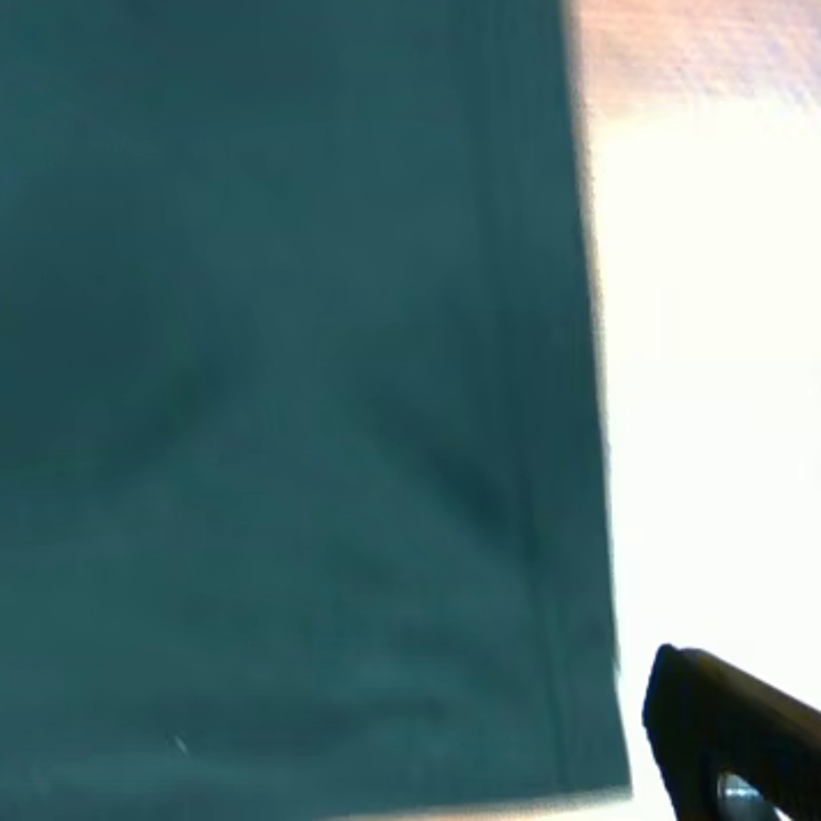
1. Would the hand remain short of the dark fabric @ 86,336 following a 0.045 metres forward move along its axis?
yes
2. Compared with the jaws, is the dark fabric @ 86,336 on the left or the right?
left
